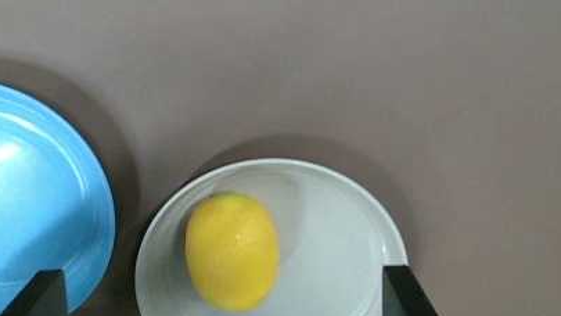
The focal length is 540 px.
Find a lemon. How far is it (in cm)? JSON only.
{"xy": [232, 247], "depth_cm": 34.1}
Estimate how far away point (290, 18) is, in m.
0.364
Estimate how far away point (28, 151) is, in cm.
37.0
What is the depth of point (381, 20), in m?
0.364
